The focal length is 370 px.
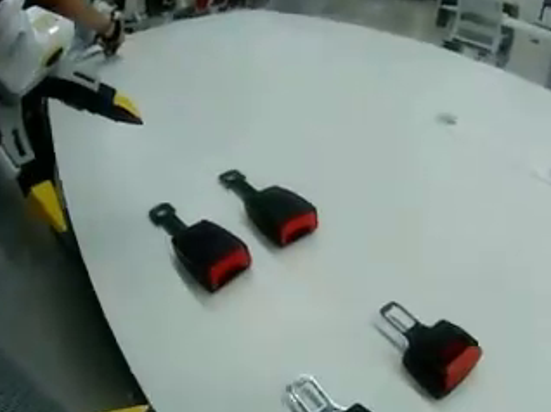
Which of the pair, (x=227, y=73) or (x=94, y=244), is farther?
(x=227, y=73)

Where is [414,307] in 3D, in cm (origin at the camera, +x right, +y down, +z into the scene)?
(13.2, 9.6, 32.4)

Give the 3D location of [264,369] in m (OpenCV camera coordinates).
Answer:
(-0.013, 0.131, 0.278)

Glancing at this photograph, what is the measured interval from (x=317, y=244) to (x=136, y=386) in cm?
24.0

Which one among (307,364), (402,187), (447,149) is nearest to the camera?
(307,364)

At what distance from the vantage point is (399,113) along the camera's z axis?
27.46 inches

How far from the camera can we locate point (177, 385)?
10.49 inches

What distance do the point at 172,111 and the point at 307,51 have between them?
1.909 ft

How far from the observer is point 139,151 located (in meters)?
0.585

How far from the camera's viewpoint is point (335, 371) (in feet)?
0.895

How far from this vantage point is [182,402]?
25.4cm

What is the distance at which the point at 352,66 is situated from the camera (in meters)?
0.951

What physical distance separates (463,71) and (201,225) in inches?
39.18

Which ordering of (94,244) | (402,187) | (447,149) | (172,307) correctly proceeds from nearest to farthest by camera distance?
(172,307), (94,244), (402,187), (447,149)

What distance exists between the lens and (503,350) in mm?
273

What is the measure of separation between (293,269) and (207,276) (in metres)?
0.091

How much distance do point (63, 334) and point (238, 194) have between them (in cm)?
27.1

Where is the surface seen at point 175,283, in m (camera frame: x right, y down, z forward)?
(-0.103, 0.074, 0.360)

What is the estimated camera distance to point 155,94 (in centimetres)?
81.5

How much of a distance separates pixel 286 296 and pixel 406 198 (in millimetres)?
236

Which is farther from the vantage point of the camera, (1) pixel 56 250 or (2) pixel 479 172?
(2) pixel 479 172

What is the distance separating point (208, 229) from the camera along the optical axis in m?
0.378

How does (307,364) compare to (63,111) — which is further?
(63,111)
